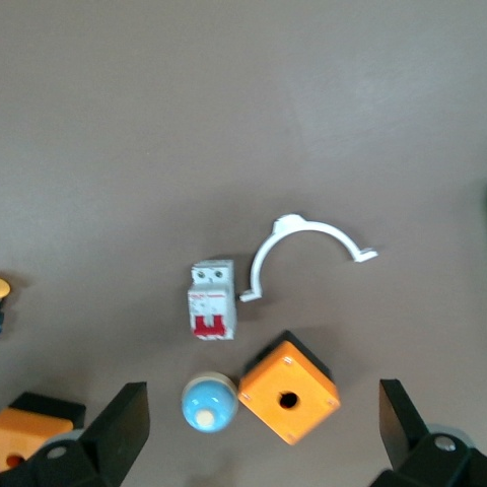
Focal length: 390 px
If this image were projected onto a thin screen and watched from behind the screen, would the white curved clip appear to the right or left of the circuit breaker?
=> Left
Leave the leftmost of the two items and take the other. Which one gets taken, the white curved clip or the blue dome?
=> The white curved clip
